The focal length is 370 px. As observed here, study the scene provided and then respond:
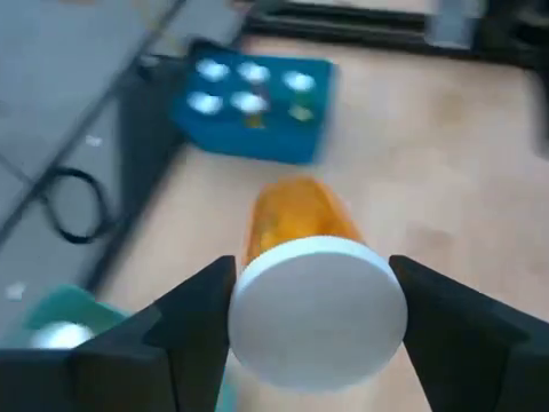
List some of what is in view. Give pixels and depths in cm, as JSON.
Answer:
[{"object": "white cap", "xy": [315, 309], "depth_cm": 8.9}]

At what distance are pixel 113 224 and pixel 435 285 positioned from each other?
40.4 cm

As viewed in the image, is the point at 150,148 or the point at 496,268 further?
the point at 150,148

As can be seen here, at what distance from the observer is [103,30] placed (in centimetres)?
210.9

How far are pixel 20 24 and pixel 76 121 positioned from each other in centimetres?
101.7

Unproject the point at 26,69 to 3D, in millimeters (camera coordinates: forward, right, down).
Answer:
(2031, -1350, -745)

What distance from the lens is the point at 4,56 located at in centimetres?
211.0

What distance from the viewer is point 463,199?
401 millimetres

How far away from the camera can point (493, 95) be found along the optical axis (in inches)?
18.35

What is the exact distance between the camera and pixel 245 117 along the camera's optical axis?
422 mm

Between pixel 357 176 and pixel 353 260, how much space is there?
35.9cm

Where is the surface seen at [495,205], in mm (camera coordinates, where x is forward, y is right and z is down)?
(393, 239, -1)

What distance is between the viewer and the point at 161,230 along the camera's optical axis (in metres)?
0.432

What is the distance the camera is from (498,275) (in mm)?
357

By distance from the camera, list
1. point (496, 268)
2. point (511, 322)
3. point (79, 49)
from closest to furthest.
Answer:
1. point (511, 322)
2. point (496, 268)
3. point (79, 49)

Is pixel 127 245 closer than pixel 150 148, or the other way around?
pixel 127 245

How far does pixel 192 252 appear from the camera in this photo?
1.356 ft

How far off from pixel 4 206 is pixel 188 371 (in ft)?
6.289
